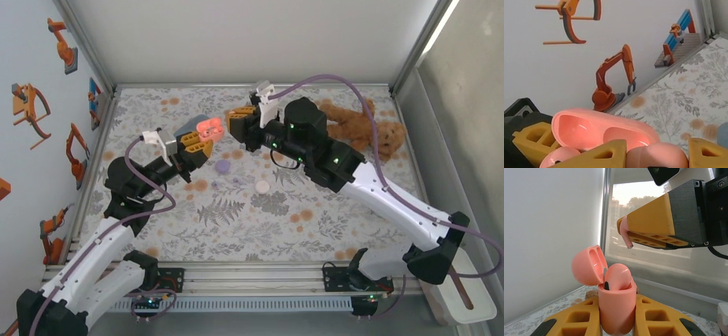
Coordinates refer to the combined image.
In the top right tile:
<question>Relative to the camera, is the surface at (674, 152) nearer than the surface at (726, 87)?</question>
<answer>yes</answer>
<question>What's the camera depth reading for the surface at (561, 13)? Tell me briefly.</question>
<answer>About 25.7 inches from the camera.</answer>
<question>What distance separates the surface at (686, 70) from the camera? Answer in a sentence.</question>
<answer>I'd say 30.3 inches.</answer>
